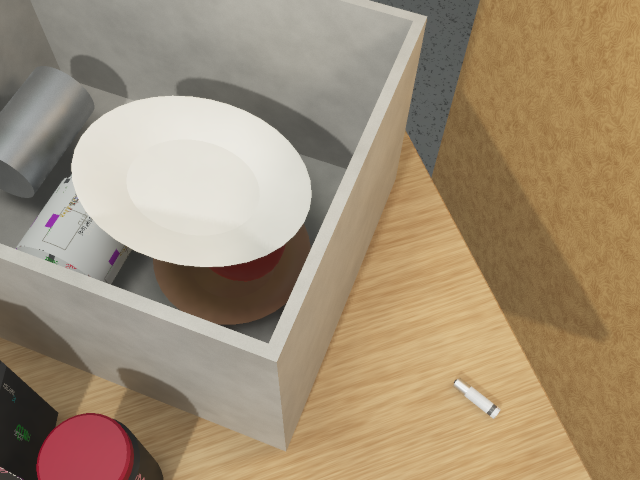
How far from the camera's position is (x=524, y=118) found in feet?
3.312

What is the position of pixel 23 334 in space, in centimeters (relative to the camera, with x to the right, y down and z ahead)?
(-25.0, 8.0, 58.6)

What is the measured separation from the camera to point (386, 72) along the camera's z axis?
591 millimetres

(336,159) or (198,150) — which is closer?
(198,150)

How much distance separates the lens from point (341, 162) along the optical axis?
0.724 metres

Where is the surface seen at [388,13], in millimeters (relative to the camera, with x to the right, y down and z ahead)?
(53, -175, 538)

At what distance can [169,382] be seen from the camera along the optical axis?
535 mm

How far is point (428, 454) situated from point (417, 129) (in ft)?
4.040

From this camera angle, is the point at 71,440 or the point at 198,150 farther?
the point at 198,150

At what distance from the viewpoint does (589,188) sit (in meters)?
0.905

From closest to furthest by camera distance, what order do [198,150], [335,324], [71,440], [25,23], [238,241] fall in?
1. [71,440]
2. [238,241]
3. [198,150]
4. [335,324]
5. [25,23]

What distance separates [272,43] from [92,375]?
0.334 metres

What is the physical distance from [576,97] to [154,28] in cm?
52.6

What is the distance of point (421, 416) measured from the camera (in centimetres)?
60.5

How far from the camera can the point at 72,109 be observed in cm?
65.9

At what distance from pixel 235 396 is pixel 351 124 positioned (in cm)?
29.4

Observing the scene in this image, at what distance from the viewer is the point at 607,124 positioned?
0.831 metres

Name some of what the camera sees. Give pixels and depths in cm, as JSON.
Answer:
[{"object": "battery", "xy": [476, 397], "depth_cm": 60.3}]
